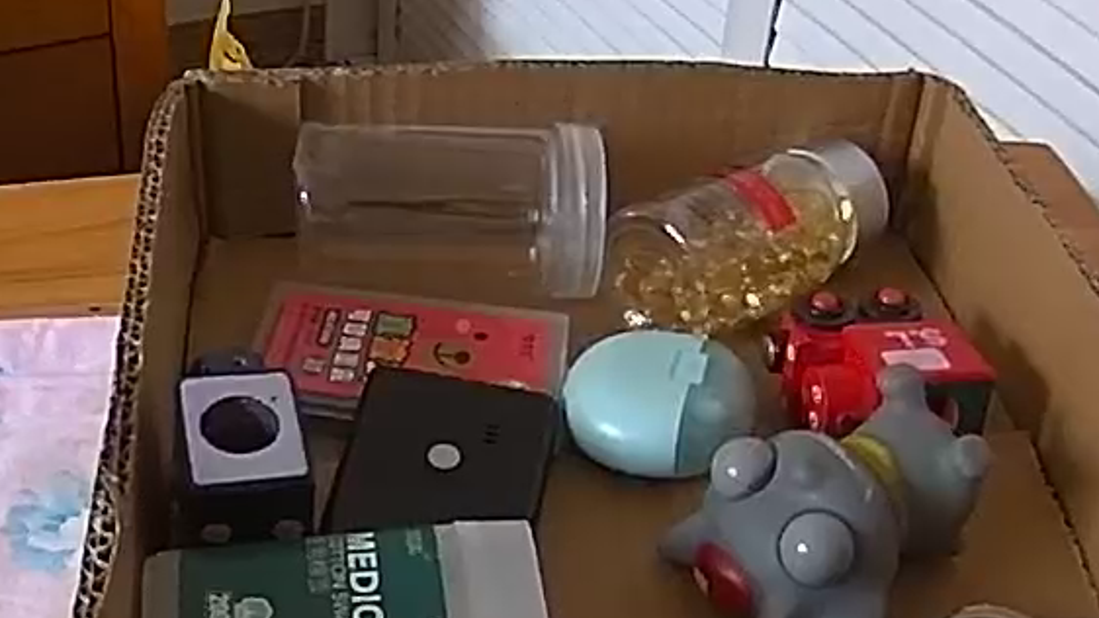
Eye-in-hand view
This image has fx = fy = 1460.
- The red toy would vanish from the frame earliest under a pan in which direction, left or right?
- left
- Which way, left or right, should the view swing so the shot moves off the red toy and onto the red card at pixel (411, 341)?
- left
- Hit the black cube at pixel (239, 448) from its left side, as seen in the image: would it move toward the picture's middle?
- yes
